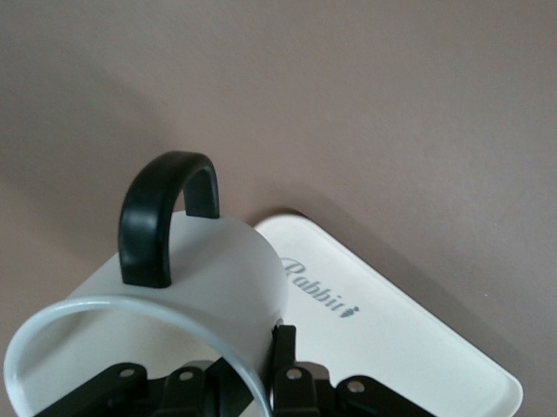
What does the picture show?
A white mug with a black handle lies on its side next to a flat white item marked "Rabbit" on a plain brownish surface, with black gripper parts at the bottom edge.
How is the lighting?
The lighting is dim and soft, with faint shadows on the surface.
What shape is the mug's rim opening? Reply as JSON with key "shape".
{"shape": "round"}
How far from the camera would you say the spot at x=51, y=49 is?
In camera coordinates, the spot at x=51, y=49 has a depth of 25.2 centimetres.
